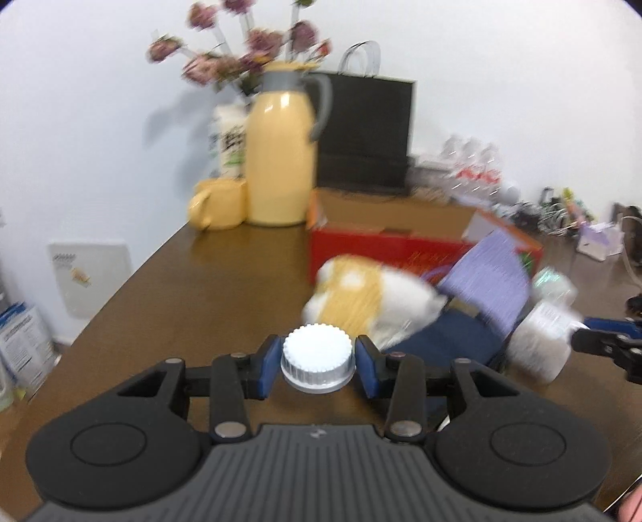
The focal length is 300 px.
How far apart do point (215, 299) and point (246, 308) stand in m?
0.04

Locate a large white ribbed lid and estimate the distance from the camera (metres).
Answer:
(318, 361), 0.133 metres

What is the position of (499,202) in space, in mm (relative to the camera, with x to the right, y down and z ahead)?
(538, -197, 770)

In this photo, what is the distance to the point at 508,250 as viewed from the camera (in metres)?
0.33

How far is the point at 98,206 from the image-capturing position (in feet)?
2.53

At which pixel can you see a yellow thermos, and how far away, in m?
[281, 161], 0.509 m

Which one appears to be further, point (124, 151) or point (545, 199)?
point (545, 199)

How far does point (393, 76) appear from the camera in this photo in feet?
2.17

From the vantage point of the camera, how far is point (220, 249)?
444mm

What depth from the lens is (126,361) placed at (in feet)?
0.69

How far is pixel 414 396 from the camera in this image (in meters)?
0.08

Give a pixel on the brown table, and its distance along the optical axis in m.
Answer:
(209, 289), 0.335 m

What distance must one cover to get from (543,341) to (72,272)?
1.31 meters

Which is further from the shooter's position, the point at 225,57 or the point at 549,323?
the point at 225,57

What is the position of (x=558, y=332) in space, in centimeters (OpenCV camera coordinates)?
(22.4, 6.1, 21.1)

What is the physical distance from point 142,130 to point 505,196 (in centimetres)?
107.8

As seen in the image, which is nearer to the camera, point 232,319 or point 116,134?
point 232,319

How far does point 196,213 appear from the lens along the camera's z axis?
465mm

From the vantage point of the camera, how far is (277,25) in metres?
0.59

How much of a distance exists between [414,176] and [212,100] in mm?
559
